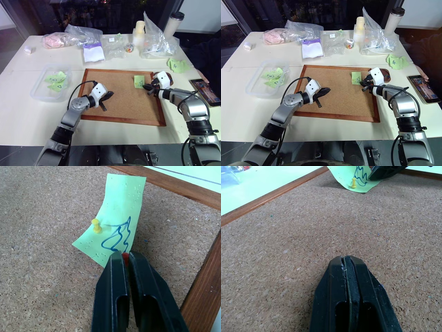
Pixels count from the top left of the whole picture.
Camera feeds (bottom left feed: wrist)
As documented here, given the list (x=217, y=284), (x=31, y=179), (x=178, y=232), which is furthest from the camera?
(x=31, y=179)

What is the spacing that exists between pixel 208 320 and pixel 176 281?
0.094ft

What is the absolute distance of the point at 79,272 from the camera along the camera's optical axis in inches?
4.26

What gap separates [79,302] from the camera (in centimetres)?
9.8

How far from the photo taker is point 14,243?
126 millimetres

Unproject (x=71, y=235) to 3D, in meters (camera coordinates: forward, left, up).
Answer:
(0.125, 0.034, 0.012)

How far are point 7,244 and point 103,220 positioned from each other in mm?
93

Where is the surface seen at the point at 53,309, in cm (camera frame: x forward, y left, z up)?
(9.7, 4.0, -4.3)

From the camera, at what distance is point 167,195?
0.137 m

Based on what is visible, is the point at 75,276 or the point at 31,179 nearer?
the point at 75,276

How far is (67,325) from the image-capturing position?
0.299 feet

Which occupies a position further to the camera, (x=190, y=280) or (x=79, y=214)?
(x=79, y=214)

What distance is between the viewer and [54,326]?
0.300 ft

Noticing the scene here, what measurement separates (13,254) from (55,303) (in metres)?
0.062

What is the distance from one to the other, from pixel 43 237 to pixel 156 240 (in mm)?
103

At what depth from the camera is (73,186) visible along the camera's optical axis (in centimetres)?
15.7

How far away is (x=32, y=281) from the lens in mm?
107
